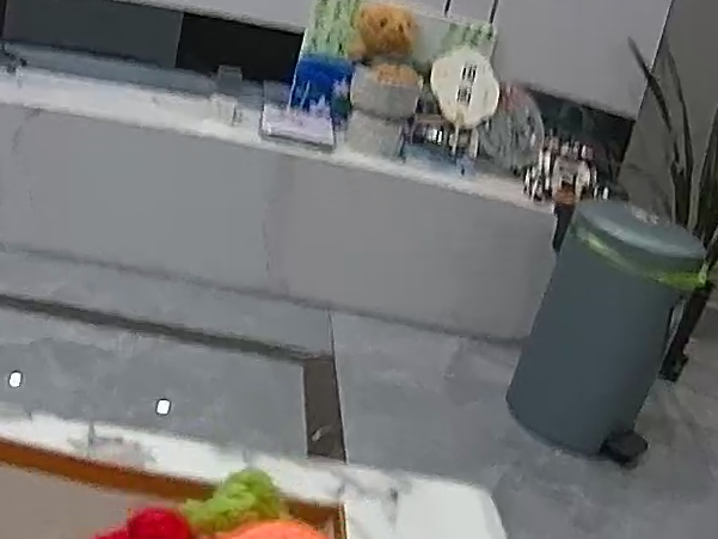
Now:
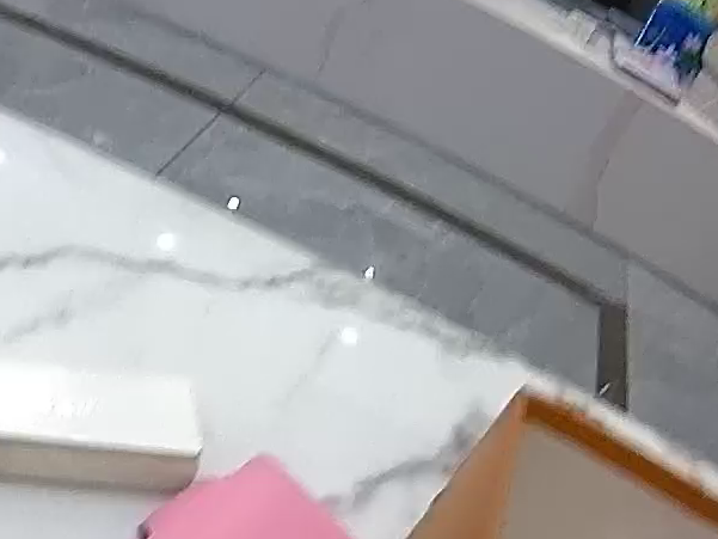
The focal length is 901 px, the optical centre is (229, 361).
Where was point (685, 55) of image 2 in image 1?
[336, 102]
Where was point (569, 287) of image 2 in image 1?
[267, 353]
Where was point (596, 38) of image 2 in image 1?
[242, 114]
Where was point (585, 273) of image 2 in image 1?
[284, 335]
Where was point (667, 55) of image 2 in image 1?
[320, 108]
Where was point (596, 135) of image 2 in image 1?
[261, 205]
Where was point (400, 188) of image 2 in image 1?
[83, 311]
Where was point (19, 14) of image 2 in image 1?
out of view
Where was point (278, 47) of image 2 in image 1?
out of view
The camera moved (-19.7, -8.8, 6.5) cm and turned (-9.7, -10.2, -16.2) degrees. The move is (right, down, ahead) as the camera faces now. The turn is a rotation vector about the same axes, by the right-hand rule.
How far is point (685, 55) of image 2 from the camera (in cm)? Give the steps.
Same point in image 1: (336, 102)
Lens distortion: too large to triangulate
Estimated depth ≈ 151.7 cm
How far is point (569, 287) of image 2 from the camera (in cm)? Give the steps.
Same point in image 1: (267, 353)
Lens distortion: too large to triangulate
Estimated depth ≈ 143.5 cm
